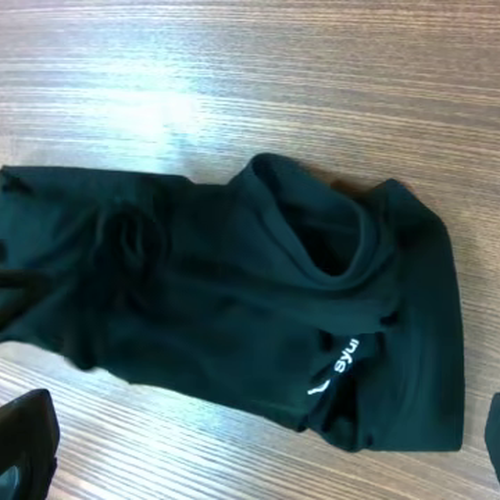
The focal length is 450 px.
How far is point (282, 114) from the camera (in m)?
0.33
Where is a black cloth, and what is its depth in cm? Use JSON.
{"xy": [256, 292], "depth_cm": 32.9}
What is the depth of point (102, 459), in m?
0.43
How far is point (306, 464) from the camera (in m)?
0.36
